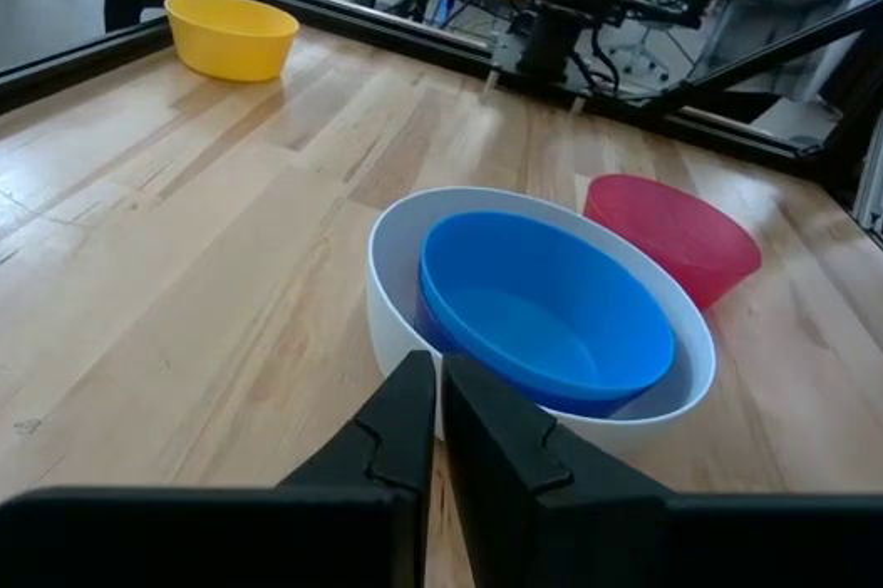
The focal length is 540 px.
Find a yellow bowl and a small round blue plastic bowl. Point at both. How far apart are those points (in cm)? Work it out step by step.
Yellow bowl: at (216, 36), depth ≈ 47.3 cm
Small round blue plastic bowl: at (538, 305), depth ≈ 30.7 cm
Offset across the image ≈ 33.2 cm
Depth offset = 47.3 - 30.7 = 16.6 cm
Distance = √(offset across the image² + depth offset²) = √(33.2² + 16.6²) = 37.1 cm
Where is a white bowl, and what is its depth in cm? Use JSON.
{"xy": [624, 431], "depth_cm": 19.2}
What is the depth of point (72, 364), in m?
0.229
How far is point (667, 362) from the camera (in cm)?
22.2
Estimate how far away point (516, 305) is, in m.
0.306
